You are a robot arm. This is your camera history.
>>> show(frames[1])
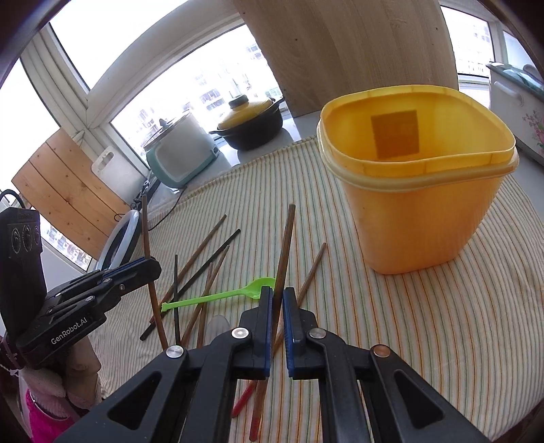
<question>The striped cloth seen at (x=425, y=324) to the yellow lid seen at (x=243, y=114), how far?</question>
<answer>48.1 centimeters</answer>
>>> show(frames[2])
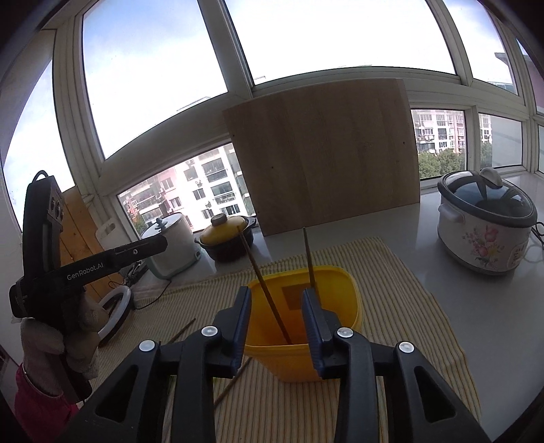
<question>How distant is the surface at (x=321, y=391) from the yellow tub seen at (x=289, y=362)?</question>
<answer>10.6 centimeters</answer>
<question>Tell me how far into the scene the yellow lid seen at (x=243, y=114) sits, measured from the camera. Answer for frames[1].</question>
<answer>40.2 centimeters</answer>
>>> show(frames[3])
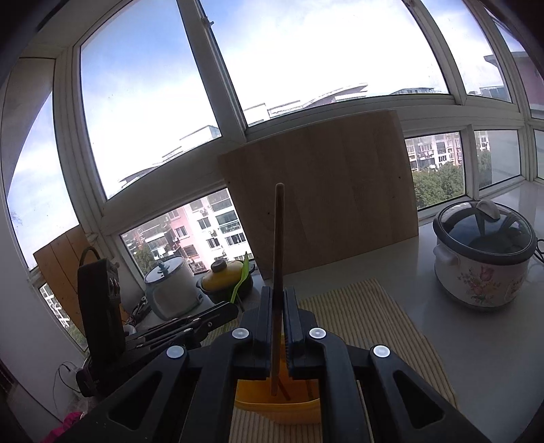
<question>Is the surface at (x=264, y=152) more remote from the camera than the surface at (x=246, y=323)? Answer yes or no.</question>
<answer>yes</answer>
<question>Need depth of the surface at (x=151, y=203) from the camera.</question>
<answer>64.1 centimeters</answer>
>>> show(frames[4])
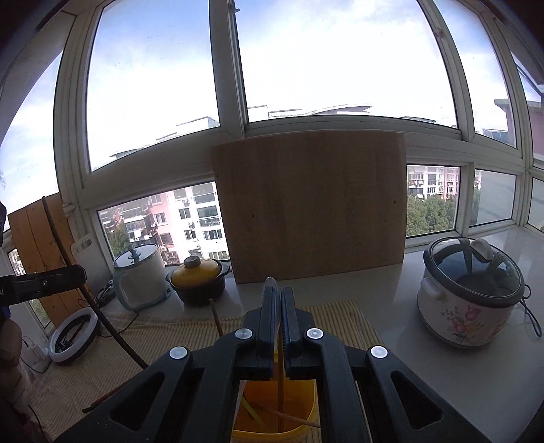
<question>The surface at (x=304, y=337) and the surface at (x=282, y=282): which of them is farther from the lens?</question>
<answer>the surface at (x=282, y=282)</answer>
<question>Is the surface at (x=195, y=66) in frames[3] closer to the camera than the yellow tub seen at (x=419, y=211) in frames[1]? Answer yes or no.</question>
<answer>no</answer>
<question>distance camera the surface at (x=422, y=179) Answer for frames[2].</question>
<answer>64.7 centimeters</answer>
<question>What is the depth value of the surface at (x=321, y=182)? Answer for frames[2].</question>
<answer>58.0 centimeters</answer>
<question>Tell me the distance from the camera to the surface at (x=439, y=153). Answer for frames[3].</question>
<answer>57.2 centimeters</answer>
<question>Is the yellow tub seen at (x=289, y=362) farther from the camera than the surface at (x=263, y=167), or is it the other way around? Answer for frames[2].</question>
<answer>the surface at (x=263, y=167)</answer>
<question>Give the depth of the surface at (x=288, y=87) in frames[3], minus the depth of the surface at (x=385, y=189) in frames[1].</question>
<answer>45.7 centimeters</answer>
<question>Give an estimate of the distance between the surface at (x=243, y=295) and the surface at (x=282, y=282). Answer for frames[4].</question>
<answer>12.4 centimeters</answer>
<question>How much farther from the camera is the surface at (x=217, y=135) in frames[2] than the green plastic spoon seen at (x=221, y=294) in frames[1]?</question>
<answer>30.7 centimeters</answer>
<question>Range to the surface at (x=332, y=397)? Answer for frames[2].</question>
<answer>21.8 centimeters</answer>
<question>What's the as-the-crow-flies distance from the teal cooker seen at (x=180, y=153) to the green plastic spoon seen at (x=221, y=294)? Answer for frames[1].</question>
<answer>37.7 centimeters</answer>
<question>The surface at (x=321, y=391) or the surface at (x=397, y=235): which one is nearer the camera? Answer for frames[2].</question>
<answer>the surface at (x=321, y=391)</answer>
